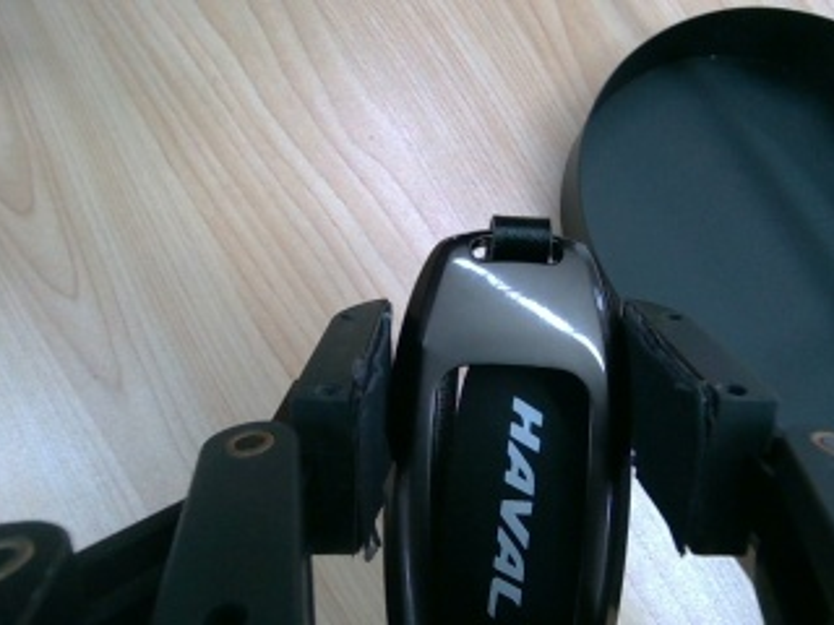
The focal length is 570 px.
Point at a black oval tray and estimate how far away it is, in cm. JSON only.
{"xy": [806, 222], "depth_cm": 23.5}
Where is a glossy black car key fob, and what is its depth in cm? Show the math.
Pixel: (506, 391)
Edge pixels: (392, 420), (624, 420)
Span in the image = 624 - 392 = 232 px
True span ≈ 3.5 cm
Depth = focal length · true span / span in the image = 570 · 3.5 / 232 = 8.6 cm
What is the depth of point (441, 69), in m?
0.24
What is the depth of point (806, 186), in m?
0.24
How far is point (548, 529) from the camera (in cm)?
8.3
